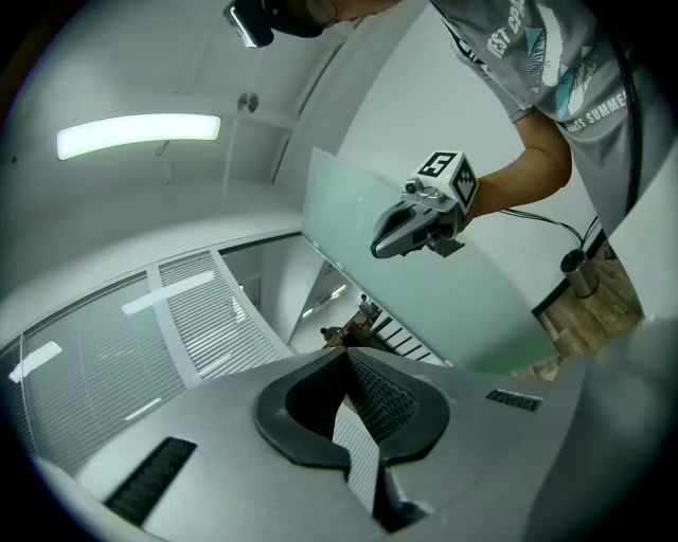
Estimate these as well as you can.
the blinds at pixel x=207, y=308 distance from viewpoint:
0.74m
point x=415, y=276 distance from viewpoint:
1.15m
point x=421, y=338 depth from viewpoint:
1.32m
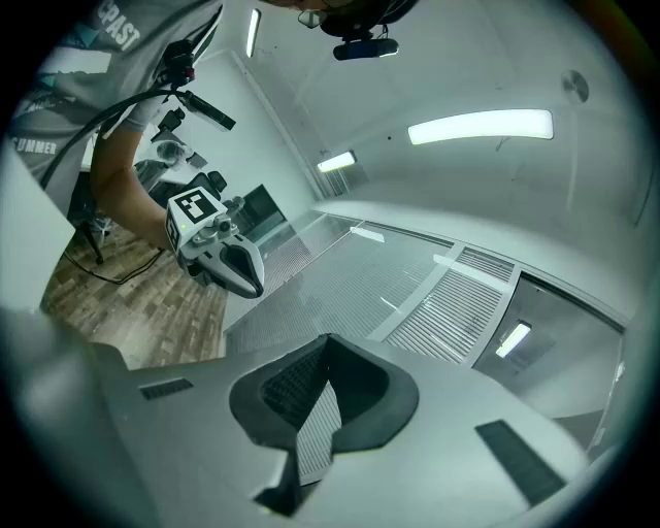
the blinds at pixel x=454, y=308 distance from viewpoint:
0.74m
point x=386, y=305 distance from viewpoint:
1.01m
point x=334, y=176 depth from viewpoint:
3.39m
